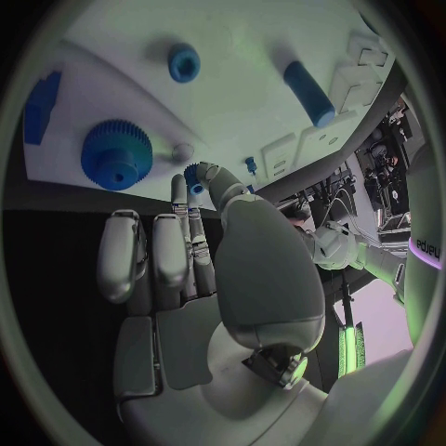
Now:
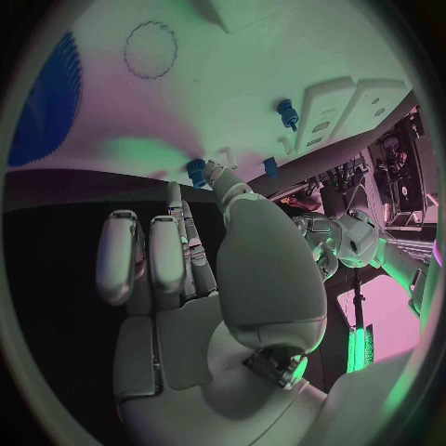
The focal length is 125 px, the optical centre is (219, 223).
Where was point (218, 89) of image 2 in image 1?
[210, 161]
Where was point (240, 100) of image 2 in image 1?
[222, 163]
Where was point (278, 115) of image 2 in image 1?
[245, 164]
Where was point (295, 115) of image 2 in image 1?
[254, 166]
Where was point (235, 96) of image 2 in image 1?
[219, 162]
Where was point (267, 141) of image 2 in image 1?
[243, 177]
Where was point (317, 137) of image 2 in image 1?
[280, 169]
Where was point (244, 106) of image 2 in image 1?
[224, 165]
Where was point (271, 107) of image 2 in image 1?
[241, 162]
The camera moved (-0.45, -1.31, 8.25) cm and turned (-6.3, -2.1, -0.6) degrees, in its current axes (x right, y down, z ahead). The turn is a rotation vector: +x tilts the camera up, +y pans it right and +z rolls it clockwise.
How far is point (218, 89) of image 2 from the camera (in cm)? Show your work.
Match in image 1: (210, 161)
Lens distortion: too large to triangulate
Estimated depth ≈ 5.9 cm
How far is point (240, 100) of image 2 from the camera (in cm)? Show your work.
Match in image 1: (222, 163)
Lens distortion: too large to triangulate
Estimated depth ≈ 7.1 cm
